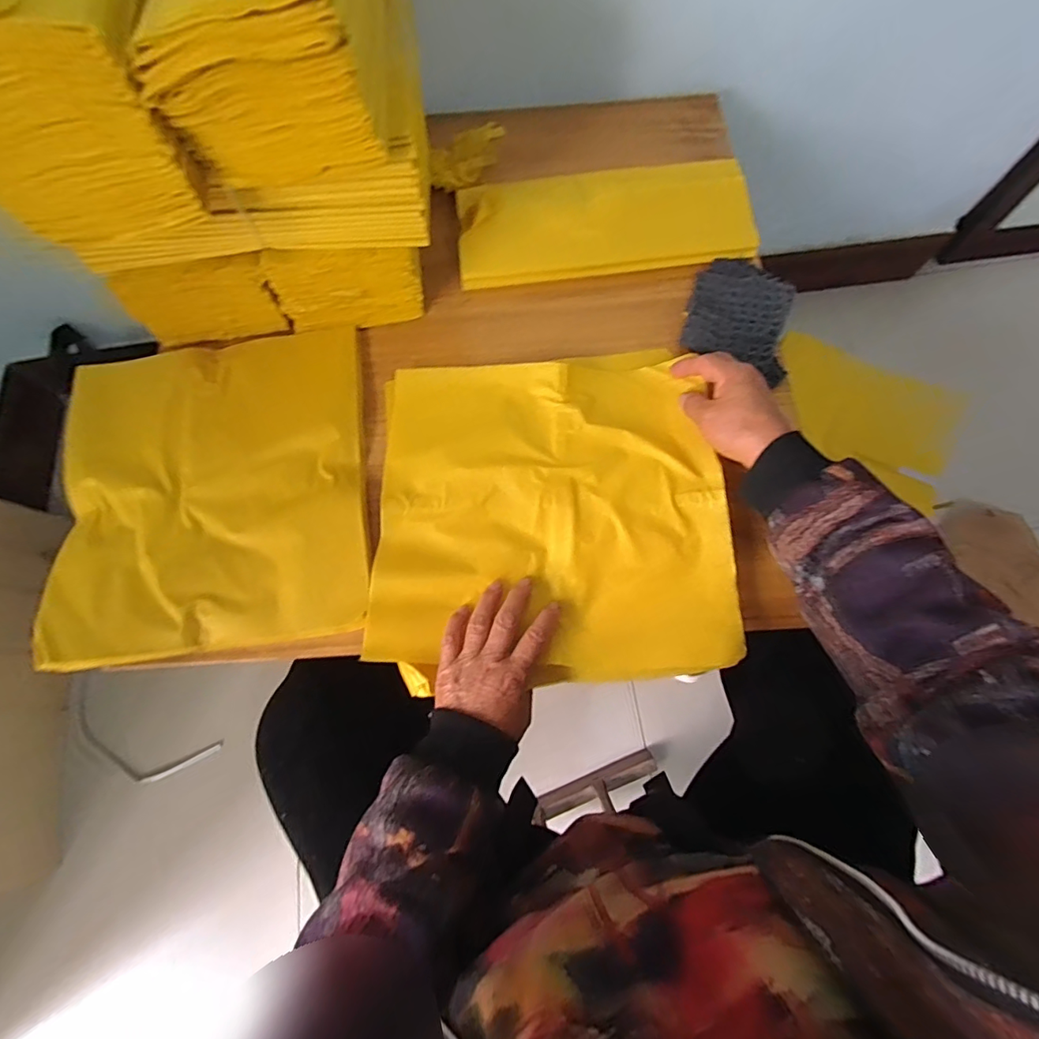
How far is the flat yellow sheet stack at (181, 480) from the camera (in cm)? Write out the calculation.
Endpoints: (193, 348), (193, 659)
True span ≈ 30.4 cm
Span in pixels = 659 − 348 = 311 px
Focal length ≈ 480 px
Depth = focal length × true span / span in pixels = 480 × 30.4 / 311 = 46.9 cm
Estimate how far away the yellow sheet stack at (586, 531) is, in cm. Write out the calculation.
Endpoints: (371, 572), (737, 572)
True span ≈ 33.8 cm
Span in pixels = 737 − 371 = 366 px
Depth = focal length × true span / span in pixels = 480 × 33.8 / 366 = 44.3 cm
